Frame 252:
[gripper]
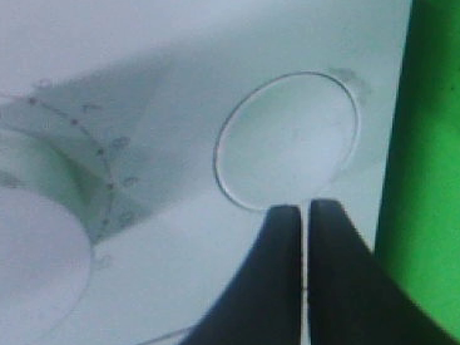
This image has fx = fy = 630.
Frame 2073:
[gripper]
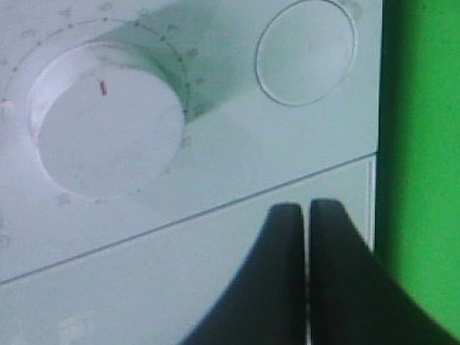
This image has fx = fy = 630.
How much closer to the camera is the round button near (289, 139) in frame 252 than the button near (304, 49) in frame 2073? 0.057 m
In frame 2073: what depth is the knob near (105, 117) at 0.154 m
